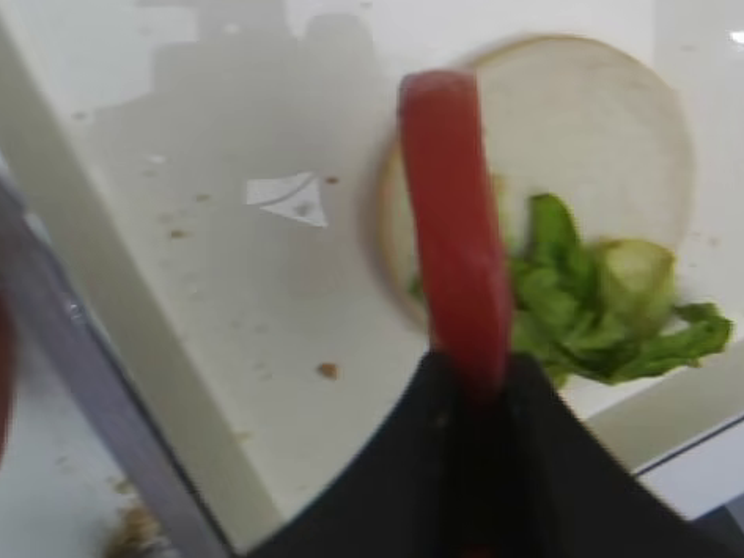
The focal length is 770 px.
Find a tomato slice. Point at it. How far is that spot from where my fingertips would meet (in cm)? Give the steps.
Where the fingertips would meet: at (481, 408), depth ≈ 12.1 cm
Tomato slice: at (461, 252), depth ≈ 10.7 cm
Ahead = object depth - fingertip depth = 10.7 - 12.1 = -1.4 cm
Right of the fingertips ≈ -0.3 cm
Down from the fingertips ≈ -2.5 cm
Distance = √(ahead² + right² + down²) = √((-1.4)² + (-0.3)² + (-2.5)²) = 2.9 cm
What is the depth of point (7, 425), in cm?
18.1
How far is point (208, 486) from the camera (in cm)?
21.3
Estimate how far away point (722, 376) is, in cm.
26.6
